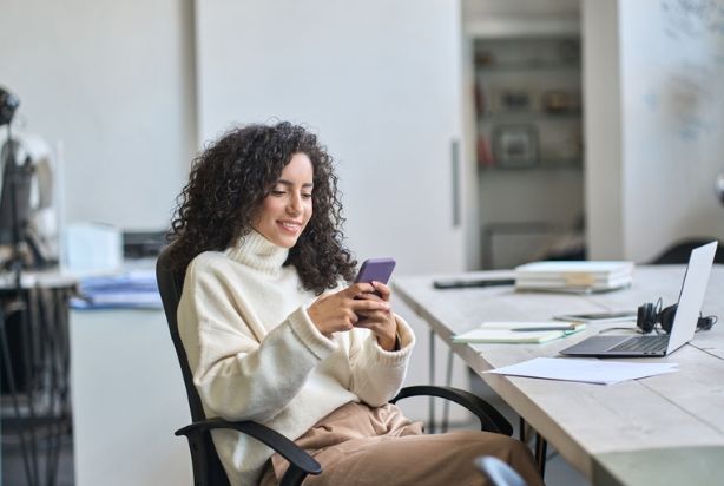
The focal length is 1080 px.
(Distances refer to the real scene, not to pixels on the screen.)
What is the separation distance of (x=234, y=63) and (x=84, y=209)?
93 cm

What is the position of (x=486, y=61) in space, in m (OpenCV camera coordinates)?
(0.86, -1.25, 7.51)

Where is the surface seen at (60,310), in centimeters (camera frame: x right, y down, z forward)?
(-123, 28, 445)

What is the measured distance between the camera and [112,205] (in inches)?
185

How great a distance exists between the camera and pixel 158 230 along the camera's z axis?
4504mm

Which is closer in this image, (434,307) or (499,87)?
(434,307)

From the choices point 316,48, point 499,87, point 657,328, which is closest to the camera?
point 657,328

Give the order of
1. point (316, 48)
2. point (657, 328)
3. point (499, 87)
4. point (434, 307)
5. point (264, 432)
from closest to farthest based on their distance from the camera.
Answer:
point (264, 432), point (657, 328), point (434, 307), point (316, 48), point (499, 87)

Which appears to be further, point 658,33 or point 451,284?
point 658,33

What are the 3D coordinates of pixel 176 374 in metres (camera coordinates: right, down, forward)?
(-0.52, 0.37, 3.06)

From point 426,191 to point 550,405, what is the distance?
121 inches

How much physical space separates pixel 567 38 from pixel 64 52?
4.03m

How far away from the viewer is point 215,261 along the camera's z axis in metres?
1.87

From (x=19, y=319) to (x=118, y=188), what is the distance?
2.32 feet

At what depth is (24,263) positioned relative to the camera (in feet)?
13.3

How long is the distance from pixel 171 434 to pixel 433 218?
178 cm

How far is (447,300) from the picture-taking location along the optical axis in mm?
2832

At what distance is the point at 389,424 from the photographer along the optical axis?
6.40 feet

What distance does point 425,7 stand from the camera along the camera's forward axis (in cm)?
445

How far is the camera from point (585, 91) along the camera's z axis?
4992 millimetres

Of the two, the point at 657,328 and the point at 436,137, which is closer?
the point at 657,328

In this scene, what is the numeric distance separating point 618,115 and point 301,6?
140 cm

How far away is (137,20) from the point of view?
15.3ft
